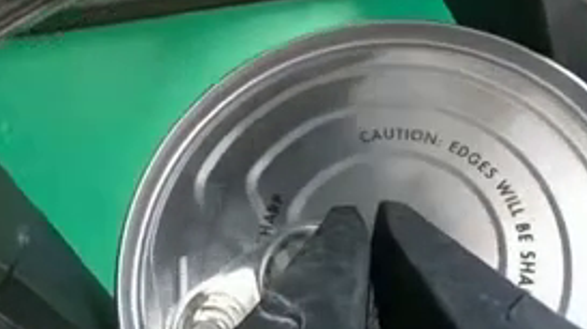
### The surface at (209, 231) — depth?
Options: 11.6 cm | 5.5 cm
11.6 cm

### distance from the surface at (360, 155) to the surface at (319, 241)?
Options: 2.9 cm | 1.8 cm | 1.1 cm | 0.7 cm
2.9 cm

### How far does the camera sit from the surface at (177, 67)?
Options: 26.4 cm | 42.2 cm
42.2 cm

